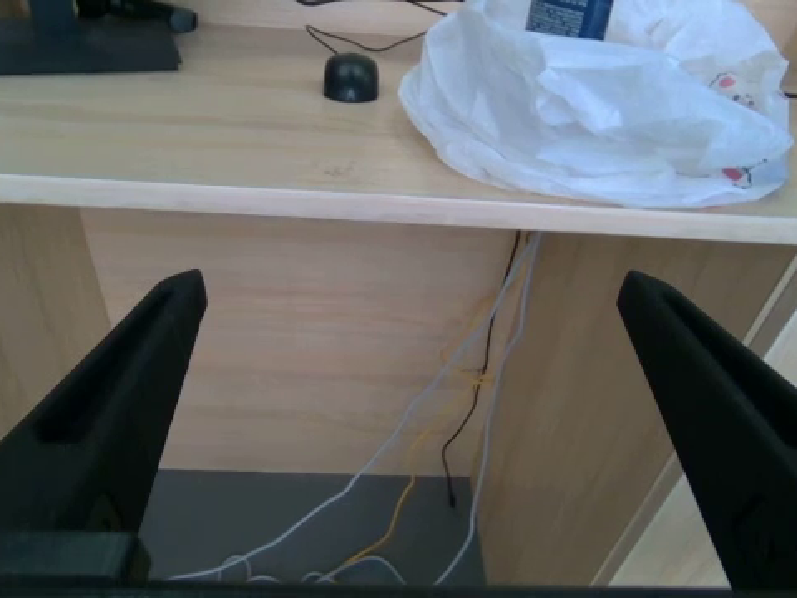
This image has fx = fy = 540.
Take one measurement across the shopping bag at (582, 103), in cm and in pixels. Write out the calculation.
Physical size ≈ 28.4 cm
Edges: (402, 103), (787, 103)
Size in the image = 787 − 402 = 385 px
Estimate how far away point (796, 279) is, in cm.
38.0
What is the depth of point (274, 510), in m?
1.135
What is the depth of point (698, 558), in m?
0.575
